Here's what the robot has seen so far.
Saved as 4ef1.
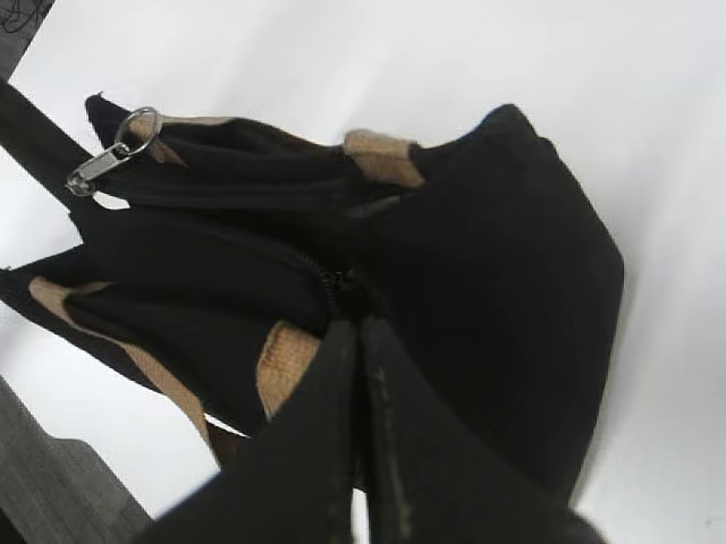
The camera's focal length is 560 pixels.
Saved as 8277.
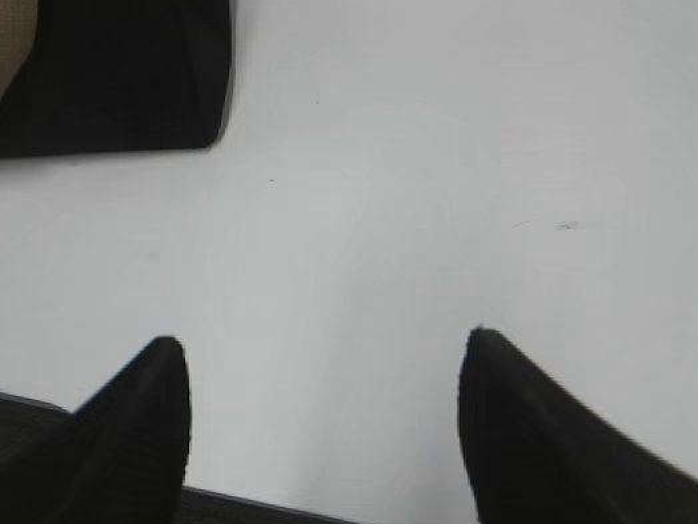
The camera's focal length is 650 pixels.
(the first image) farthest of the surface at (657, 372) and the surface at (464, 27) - the surface at (464, 27)
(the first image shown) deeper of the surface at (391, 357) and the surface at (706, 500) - the surface at (706, 500)
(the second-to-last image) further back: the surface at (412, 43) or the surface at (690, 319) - the surface at (412, 43)
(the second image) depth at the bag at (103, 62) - 36 cm
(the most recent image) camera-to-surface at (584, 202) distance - 38 cm
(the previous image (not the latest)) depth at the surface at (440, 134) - 38 cm
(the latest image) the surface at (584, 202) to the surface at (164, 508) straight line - 33 cm
